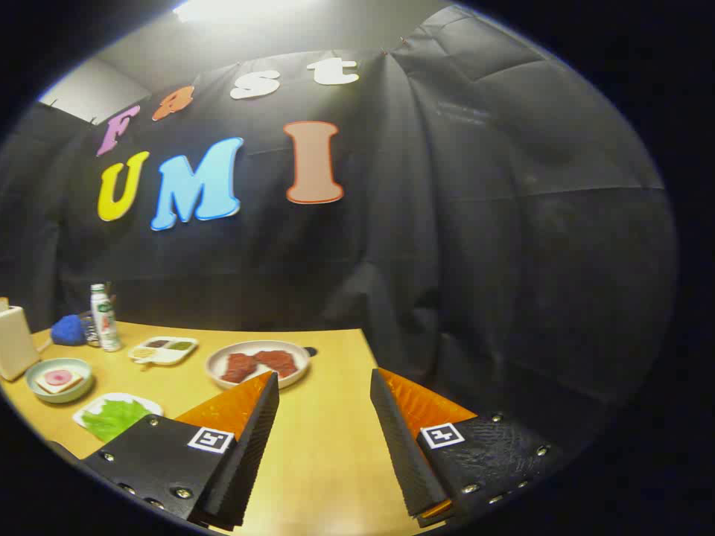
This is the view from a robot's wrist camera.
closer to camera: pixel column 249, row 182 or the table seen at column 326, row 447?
table seen at column 326, row 447

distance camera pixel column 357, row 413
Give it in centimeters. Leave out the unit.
29.5

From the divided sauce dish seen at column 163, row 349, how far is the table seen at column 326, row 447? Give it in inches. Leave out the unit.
18.6

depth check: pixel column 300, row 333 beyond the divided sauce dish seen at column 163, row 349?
Yep.

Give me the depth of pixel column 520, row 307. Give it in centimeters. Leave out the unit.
46.2

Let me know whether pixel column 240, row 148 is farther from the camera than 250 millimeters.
Yep.

